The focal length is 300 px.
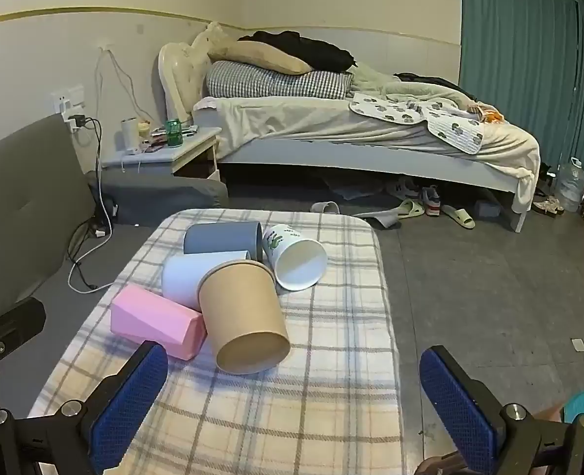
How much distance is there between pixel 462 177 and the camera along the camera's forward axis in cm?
141.5

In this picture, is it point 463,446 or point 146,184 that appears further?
point 146,184

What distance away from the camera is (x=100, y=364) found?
28.0 cm

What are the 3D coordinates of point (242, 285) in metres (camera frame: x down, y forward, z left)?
(0.046, 0.288, 0.048)

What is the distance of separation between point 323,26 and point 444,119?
1835mm

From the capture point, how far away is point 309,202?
1753 mm

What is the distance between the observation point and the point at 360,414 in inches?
9.57

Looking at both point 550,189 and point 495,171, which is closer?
point 495,171

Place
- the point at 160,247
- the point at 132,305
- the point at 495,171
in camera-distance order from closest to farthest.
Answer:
the point at 132,305 < the point at 160,247 < the point at 495,171

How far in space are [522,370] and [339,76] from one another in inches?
67.86

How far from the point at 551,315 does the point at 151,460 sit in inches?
58.40

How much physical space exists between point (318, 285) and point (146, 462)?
0.991ft

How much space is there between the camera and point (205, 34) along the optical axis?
1.718 m

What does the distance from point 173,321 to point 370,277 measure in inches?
10.45

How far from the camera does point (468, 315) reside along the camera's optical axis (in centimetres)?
99.8

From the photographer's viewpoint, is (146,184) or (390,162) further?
(390,162)

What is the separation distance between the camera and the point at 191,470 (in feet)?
0.633

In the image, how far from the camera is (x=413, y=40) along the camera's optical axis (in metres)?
2.292

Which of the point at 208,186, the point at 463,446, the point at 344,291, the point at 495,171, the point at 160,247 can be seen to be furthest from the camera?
the point at 495,171

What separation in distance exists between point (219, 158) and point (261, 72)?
22.48 inches

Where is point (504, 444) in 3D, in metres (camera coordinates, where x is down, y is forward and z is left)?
(0.051, 0.048, -0.054)

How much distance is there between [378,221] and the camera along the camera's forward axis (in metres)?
1.561

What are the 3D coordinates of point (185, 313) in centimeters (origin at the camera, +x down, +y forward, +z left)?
(7.7, 29.4, 11.1)
